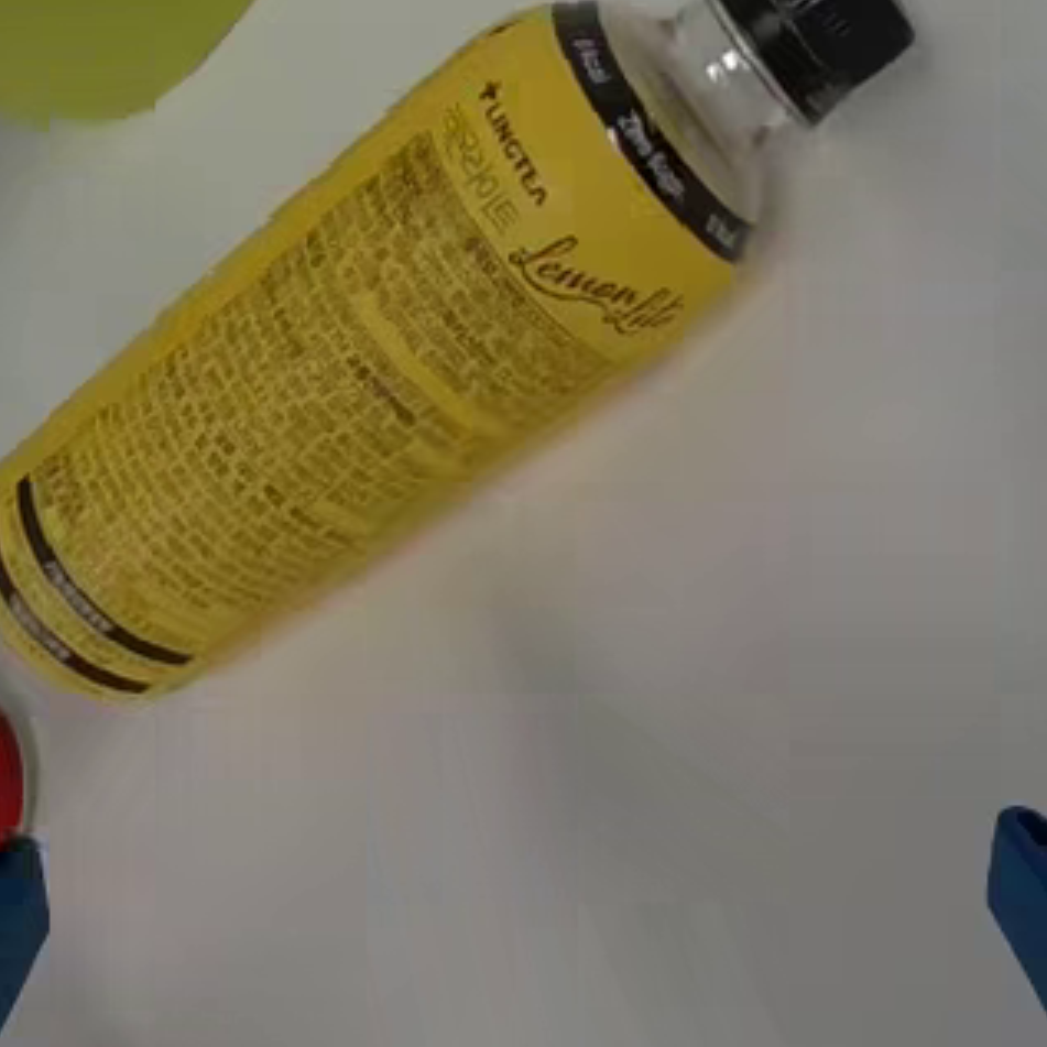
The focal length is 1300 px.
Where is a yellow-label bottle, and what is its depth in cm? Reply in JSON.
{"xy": [543, 213], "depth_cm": 20.1}
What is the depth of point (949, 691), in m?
0.212
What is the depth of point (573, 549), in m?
0.258
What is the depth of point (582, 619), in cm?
25.4
